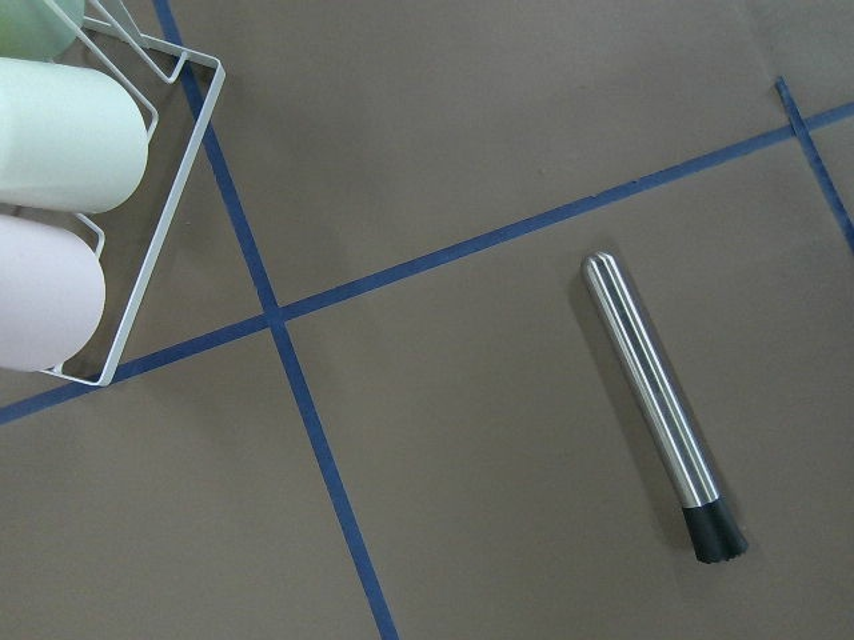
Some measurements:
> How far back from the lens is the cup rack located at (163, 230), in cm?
40.6
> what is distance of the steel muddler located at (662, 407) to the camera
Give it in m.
0.406
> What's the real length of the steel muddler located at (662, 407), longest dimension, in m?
0.214
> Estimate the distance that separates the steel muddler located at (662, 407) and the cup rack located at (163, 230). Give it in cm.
34.7
